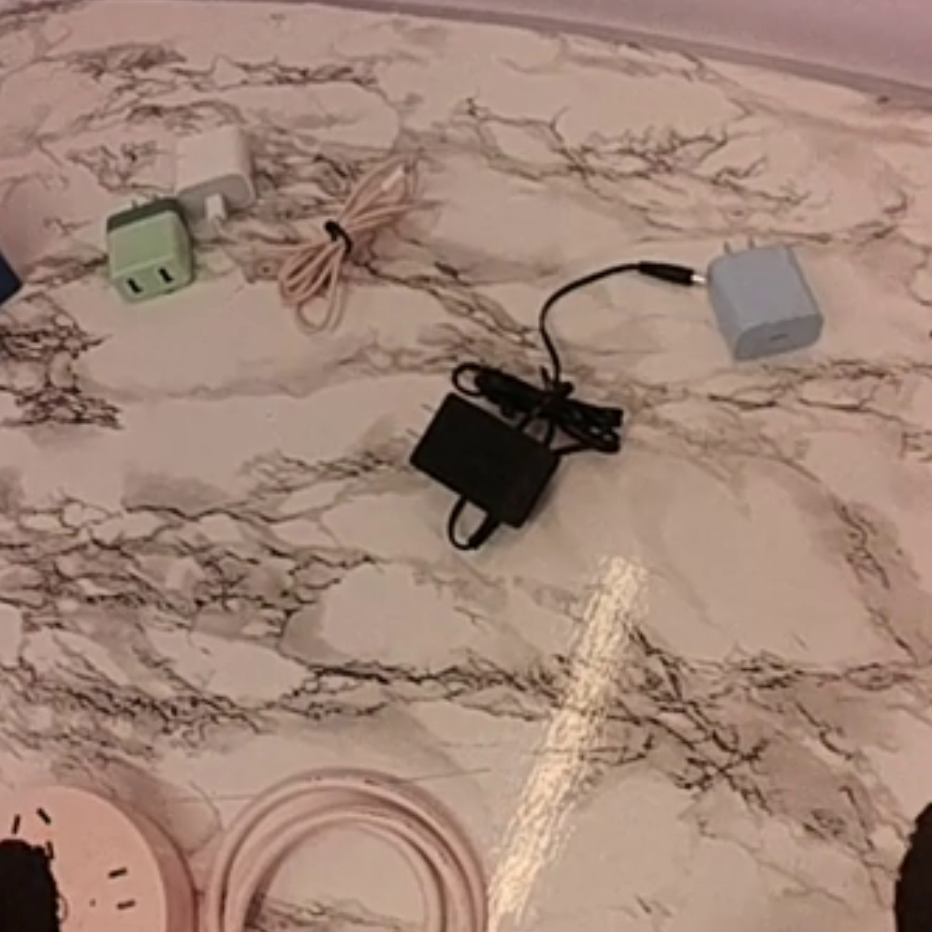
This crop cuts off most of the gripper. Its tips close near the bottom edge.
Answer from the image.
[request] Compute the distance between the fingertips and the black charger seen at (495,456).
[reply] 291 millimeters.
